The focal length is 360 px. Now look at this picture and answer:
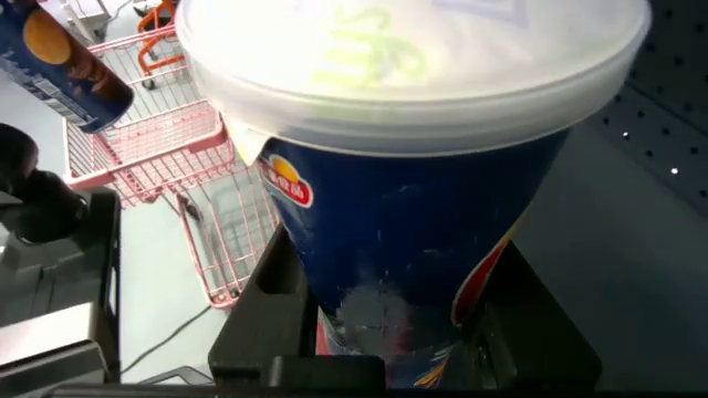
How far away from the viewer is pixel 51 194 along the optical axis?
483mm

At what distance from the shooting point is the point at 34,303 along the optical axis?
45.5 centimetres

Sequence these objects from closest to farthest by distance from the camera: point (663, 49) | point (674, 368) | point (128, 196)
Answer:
point (674, 368) → point (663, 49) → point (128, 196)

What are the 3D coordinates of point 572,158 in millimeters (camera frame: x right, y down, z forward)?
(199, -39, 332)

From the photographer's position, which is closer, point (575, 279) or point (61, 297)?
point (575, 279)

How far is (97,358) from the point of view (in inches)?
17.13

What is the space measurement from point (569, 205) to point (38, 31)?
1.555 feet

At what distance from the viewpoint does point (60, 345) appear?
42.1 cm

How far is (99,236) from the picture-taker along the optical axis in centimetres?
52.0

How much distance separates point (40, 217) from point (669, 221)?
68.7cm

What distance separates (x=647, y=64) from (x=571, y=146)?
83 millimetres

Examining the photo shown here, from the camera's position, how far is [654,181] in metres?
0.310

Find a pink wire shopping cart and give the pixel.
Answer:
[155, 155]

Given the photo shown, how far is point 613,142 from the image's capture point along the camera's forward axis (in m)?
0.340

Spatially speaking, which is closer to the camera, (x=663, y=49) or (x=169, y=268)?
(x=663, y=49)

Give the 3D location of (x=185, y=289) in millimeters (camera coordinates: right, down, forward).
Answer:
(-570, 296, 1218)

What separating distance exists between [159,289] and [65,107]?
3.385ft

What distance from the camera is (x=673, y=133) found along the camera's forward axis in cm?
29.3
